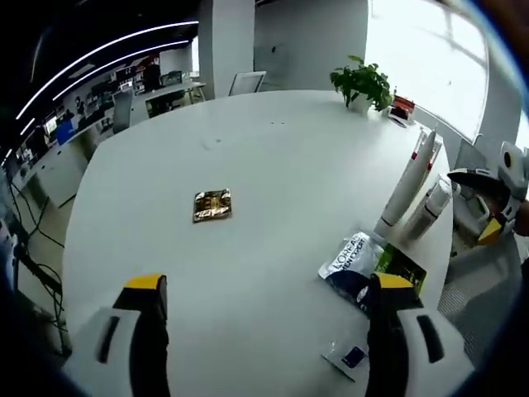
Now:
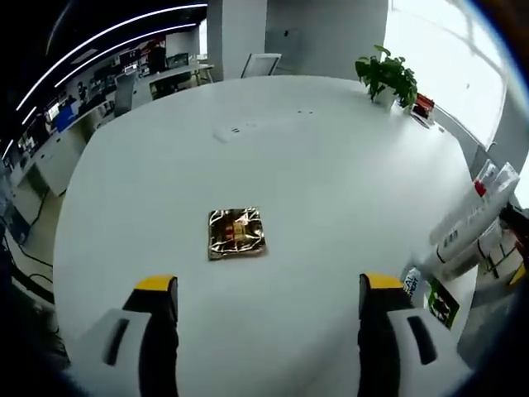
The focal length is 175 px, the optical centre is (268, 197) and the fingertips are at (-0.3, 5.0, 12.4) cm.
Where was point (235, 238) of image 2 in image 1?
[211, 208]
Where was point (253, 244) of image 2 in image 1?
[224, 210]
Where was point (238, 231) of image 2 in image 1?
[214, 204]
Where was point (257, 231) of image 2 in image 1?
[227, 203]
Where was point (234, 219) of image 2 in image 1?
[212, 196]
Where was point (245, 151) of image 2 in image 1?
[225, 155]
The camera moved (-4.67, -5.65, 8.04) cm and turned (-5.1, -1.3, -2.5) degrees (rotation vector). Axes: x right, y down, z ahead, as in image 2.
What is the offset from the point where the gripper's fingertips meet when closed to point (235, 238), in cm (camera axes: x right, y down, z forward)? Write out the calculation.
Match in image 1: (211, 208)
Lens distortion: small
With the camera's turn undone = (211, 208) rotated by (5.1, 1.3, 2.5) degrees = (215, 190)
Disparity in y = 190 − 238 = -48 px
Pixels from centre = 190 − 197 = -7 px
Depth = (focal length × move down − pixels from centre × move ahead) / disparity = (175 × (-5.65) − (-7) × 8.04) / (-48) = (-988.75 − (-56.28)) / (-48) = -932.47 / (-48) = 19.4 cm
Right of the camera ≈ -3.8 cm
Down from the camera ≈ 4.6 cm
From the fingertips = (right, down, depth) − fingertips = (-3.8, 4.6, 19.4) − (-0.3, 5.0, 12.4) = (-3.5, -0.4, 7.0) cm
Would the fingertips close on that exact spot? no
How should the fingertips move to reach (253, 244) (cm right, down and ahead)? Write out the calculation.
Match in image 1: (224, 210)
Lens distortion: small
With the camera's turn undone = (224, 210) rotated by (5.1, 1.3, 2.5) degrees = (228, 193)
Disparity in y = 193 − 244 = -51 px
Pixels from centre = 193 − 197 = -4 px
Depth = (focal length × move down − pixels from centre × move ahead) / disparity = (175 × (-5.65) − (-4) × 8.04) / (-51) = (-988.75 − (-32.16)) / (-51) = -956.59 / (-51) = 18.8 cm
Right of the camera = (x − centre x) × depth / focal length = (253 − 268) × 18.8 / 175 = -1.6 cm
Down from the camera = (y − centre y) × depth / focal length = (244 − 197) × 18.8 / 175 = 5.0 cm
From the fingertips = (right, down, depth) − fingertips = (-1.6, 5.0, 18.8) − (-0.3, 5.0, 12.4) = (-1.3, 0.0, 6.4) cm
Would the fingertips close on that exact spot? no
